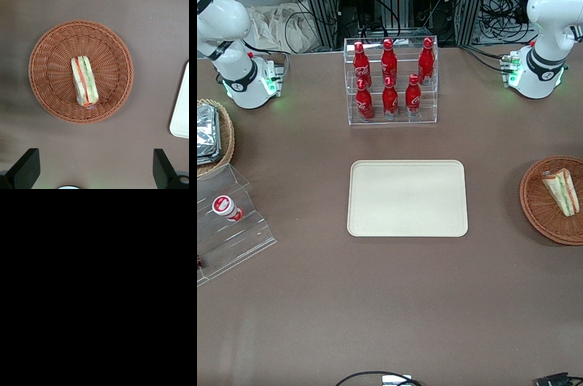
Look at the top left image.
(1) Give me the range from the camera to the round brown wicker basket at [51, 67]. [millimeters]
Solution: The camera is separated from the round brown wicker basket at [51, 67] by 578 mm.
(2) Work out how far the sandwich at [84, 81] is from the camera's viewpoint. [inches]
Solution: The range from the camera to the sandwich at [84, 81] is 20.2 in.
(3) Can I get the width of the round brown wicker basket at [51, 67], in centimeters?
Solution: The width of the round brown wicker basket at [51, 67] is 29.1 cm.
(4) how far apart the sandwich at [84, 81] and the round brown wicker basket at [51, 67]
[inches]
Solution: The Euclidean distance from the sandwich at [84, 81] to the round brown wicker basket at [51, 67] measures 5.3 in.
